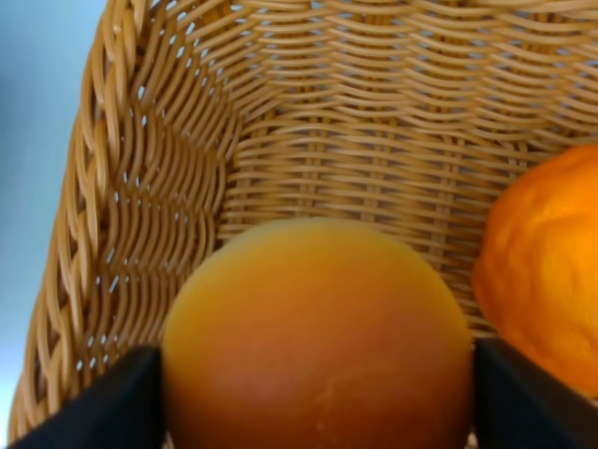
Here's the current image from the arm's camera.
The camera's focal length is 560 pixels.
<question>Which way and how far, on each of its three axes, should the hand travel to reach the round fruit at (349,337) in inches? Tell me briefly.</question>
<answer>Approximately 0.2 inches to the right, 0.6 inches up and 0.4 inches back.</answer>
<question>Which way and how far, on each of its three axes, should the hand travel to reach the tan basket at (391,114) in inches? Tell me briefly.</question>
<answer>Approximately 1.5 inches to the right, 1.0 inches up and 6.0 inches forward.</answer>
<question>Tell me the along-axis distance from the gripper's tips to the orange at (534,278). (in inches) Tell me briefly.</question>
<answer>Estimated 2.9 inches.</answer>
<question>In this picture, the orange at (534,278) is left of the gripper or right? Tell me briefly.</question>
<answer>Right, judging by the image.</answer>
